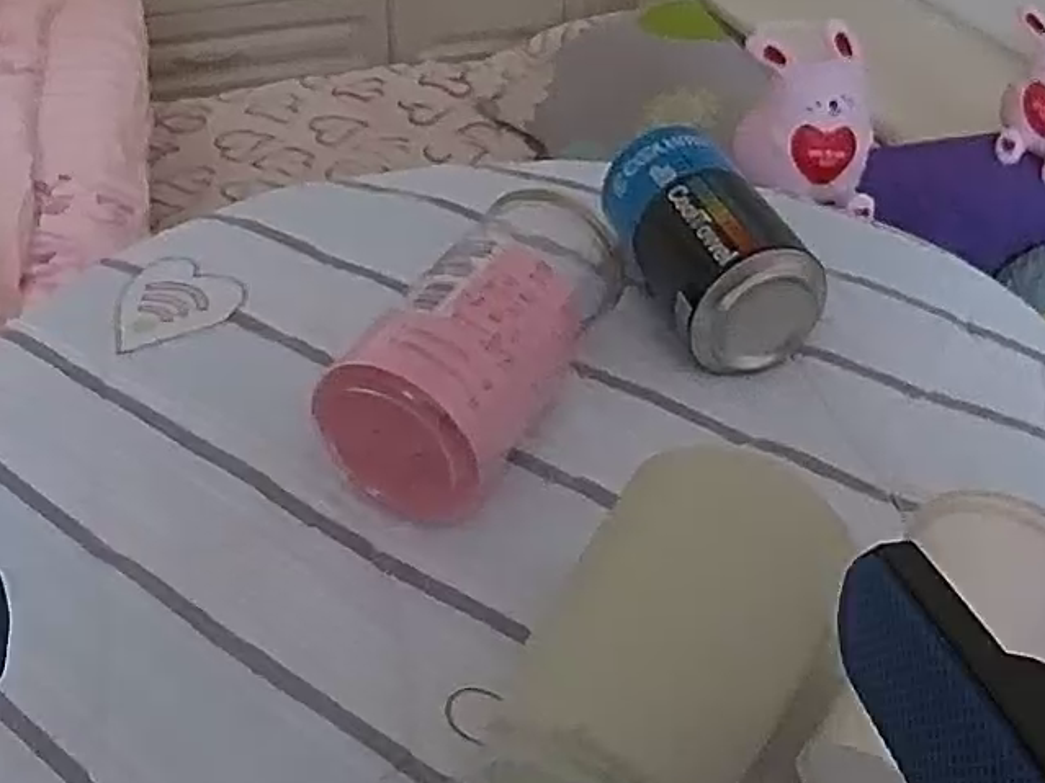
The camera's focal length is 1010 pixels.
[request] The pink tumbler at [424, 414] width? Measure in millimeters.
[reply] Roughly 64 mm
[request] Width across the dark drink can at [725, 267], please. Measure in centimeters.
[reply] Roughly 6.4 cm
